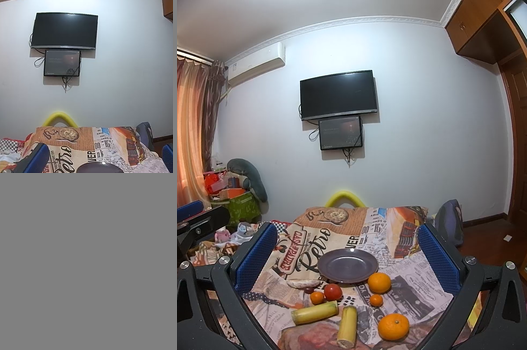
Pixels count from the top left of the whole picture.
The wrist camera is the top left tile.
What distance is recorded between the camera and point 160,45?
170.7 centimetres

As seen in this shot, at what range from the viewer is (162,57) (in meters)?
1.72

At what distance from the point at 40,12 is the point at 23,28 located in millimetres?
288

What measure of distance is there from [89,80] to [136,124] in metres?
0.90

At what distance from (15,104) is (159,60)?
1991 millimetres

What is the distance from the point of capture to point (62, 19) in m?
1.42

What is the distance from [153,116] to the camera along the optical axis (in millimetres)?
1772

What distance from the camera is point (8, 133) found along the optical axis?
4.725 ft

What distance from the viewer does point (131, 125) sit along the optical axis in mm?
1714

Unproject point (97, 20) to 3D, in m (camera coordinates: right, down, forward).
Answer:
(0.102, -0.794, 1.479)

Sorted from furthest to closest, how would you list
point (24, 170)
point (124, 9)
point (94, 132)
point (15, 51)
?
point (124, 9), point (15, 51), point (94, 132), point (24, 170)

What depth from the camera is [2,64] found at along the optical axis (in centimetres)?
139.2

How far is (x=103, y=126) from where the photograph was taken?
5.401 ft

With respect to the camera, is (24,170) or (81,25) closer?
(24,170)

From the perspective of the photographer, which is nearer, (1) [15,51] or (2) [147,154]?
(2) [147,154]

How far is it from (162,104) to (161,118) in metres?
0.22

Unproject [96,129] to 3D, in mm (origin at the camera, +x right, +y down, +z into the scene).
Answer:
(65, 289, 878)
